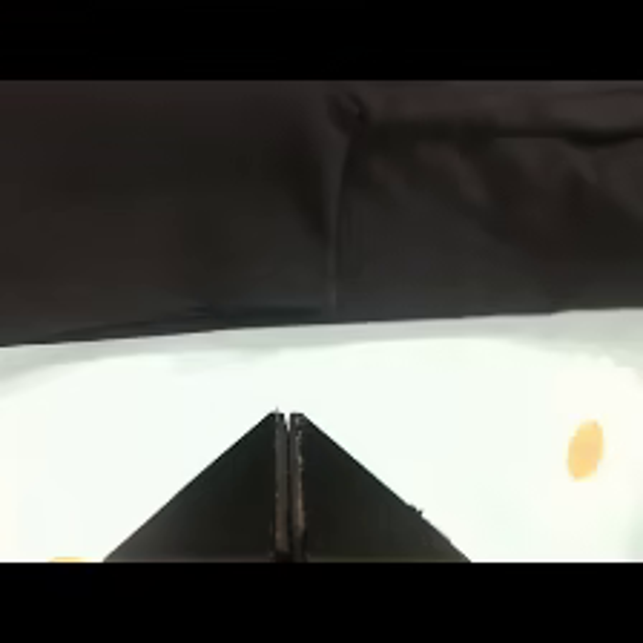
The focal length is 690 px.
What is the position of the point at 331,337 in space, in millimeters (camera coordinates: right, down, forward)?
(15, 2, 321)

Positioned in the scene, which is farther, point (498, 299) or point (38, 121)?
point (498, 299)

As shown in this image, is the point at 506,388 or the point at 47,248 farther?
the point at 506,388

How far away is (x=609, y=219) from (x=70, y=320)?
0.951 feet

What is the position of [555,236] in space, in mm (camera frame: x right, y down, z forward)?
(138, -52, 373)

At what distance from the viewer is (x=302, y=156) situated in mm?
302

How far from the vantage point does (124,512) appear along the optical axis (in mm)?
276

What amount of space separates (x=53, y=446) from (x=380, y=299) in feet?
0.528

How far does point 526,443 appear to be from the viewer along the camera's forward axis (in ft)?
1.291

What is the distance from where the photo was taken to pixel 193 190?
28.1 centimetres

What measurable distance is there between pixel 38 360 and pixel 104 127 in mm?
91

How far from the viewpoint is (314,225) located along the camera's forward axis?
309 mm

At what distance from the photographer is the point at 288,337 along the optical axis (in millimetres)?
309

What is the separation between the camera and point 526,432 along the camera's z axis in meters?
0.393

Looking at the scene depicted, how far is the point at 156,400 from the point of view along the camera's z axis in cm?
28.0

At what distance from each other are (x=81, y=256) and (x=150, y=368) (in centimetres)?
5.2

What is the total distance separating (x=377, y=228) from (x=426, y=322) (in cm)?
5.7

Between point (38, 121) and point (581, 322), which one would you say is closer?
point (38, 121)

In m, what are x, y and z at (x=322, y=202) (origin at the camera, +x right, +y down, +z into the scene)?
(0.010, -0.058, 0.309)

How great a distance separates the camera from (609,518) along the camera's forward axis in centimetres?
44.1

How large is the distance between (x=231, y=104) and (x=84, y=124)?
61mm
